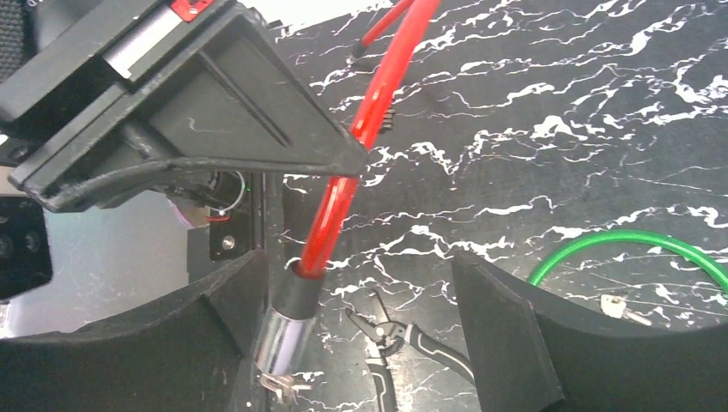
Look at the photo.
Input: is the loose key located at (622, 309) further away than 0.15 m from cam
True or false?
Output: True.
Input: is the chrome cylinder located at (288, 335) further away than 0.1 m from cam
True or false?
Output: True.
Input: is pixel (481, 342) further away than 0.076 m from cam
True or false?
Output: True.
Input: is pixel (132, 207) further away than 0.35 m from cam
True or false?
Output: True.
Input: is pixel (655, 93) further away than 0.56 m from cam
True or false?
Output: False.
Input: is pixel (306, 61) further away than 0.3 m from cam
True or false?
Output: True.
